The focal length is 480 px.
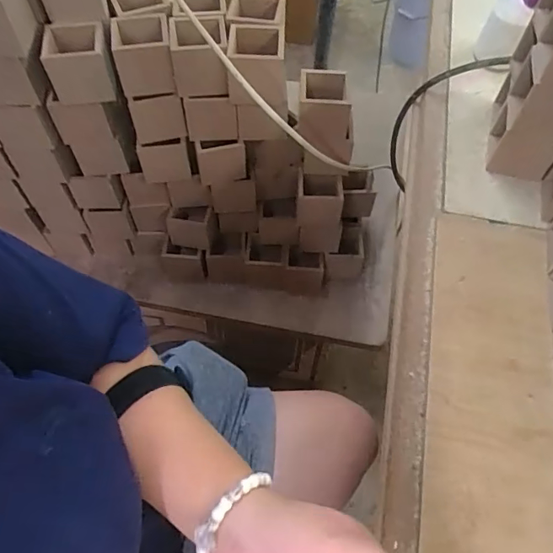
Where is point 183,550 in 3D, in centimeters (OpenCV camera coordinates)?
(-8.7, 25.6, 44.9)

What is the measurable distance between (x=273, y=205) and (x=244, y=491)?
0.51 metres

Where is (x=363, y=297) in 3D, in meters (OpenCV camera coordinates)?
(0.141, 0.035, 0.777)

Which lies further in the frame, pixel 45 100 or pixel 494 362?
pixel 45 100

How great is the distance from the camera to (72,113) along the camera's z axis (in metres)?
0.57

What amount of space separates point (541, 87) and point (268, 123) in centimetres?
29.2

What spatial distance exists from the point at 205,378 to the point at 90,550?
27.7 centimetres

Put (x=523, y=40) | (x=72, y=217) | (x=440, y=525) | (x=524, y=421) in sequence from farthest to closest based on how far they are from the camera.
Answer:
1. (x=72, y=217)
2. (x=523, y=40)
3. (x=524, y=421)
4. (x=440, y=525)

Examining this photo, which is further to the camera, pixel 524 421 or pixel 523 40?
pixel 523 40

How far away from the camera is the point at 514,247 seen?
1.657 ft

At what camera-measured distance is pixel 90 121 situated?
0.59m

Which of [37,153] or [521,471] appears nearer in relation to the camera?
[521,471]

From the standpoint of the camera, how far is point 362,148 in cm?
99.1

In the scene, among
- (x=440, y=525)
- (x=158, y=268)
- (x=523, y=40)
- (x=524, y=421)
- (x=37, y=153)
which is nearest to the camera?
(x=440, y=525)

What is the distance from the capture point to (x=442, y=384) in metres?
0.43

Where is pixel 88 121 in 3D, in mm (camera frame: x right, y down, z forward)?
(-230, -189, 587)

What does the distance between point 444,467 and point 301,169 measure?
1.368ft

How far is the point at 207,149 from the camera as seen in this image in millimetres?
617

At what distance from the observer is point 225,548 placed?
271mm

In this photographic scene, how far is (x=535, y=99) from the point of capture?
0.47 m

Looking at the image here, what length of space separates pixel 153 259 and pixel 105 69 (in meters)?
0.33

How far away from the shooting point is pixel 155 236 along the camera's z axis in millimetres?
766

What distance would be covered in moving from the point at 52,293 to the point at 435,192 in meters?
0.42
